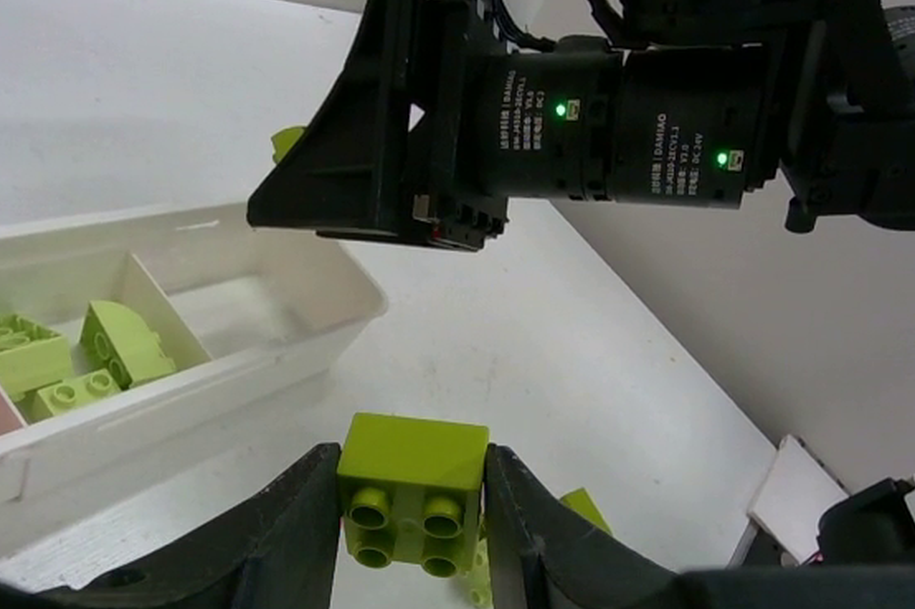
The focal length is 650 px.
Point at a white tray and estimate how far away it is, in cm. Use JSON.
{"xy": [251, 309], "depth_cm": 39.4}
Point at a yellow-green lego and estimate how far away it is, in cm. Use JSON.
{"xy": [408, 471], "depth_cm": 13.5}
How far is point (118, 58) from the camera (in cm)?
46.9
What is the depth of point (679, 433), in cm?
58.3
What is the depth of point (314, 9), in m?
0.70
